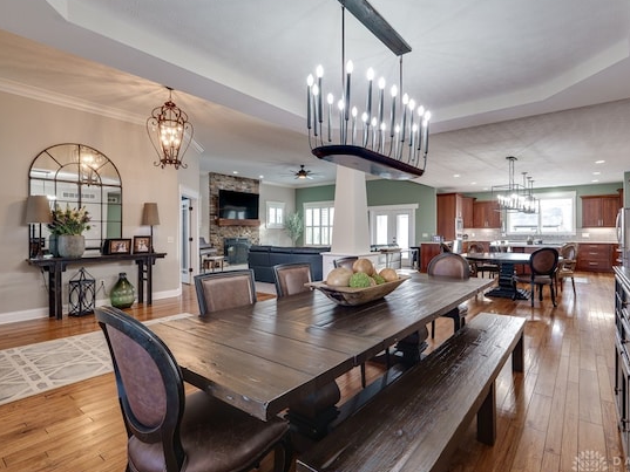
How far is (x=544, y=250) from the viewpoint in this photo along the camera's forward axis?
16.7ft

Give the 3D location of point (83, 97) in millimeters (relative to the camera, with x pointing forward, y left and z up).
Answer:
(4618, 3150, 1896)

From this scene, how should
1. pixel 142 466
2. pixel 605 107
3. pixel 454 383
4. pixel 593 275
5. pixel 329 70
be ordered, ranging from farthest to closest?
pixel 593 275
pixel 605 107
pixel 329 70
pixel 454 383
pixel 142 466

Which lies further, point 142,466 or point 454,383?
point 454,383

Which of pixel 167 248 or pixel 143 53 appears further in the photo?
pixel 167 248

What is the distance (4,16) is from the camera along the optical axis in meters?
2.16

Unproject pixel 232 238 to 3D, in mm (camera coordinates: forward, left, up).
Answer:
(10871, 2655, -70)

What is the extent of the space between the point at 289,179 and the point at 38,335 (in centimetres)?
844

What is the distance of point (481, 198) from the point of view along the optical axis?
11235 mm

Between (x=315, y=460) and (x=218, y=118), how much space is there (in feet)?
16.6

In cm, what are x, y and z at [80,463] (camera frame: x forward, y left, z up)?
(182, 125, -121)

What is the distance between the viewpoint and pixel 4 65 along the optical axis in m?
3.71

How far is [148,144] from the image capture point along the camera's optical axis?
557cm

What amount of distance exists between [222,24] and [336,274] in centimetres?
202

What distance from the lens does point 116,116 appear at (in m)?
5.16

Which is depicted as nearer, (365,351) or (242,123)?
(365,351)

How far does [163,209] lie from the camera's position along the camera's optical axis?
5.82m

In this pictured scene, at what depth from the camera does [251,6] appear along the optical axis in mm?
2233

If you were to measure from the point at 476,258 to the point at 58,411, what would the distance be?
19.4 feet

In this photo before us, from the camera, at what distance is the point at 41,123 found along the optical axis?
4.52m

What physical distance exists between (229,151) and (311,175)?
3414 mm

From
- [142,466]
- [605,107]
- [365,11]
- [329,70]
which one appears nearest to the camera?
[142,466]

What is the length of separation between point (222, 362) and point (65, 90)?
4.85 meters
